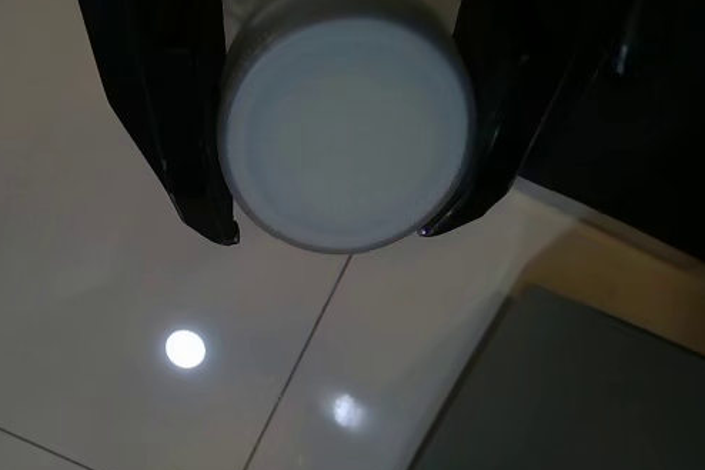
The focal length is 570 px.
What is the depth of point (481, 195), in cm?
8.6
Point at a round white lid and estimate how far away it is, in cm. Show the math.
Position in the image: (346, 119)
Edge pixels: (221, 128), (467, 138)
Span in the image = √((467 - 221)² + (138 - 128)²) = 246 px
Physical span ≈ 3.3 cm
Distance = focal length × physical span / span in the image = 570 × 3.3 / 246 = 7.6 cm
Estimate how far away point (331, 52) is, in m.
0.068
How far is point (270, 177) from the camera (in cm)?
7.9
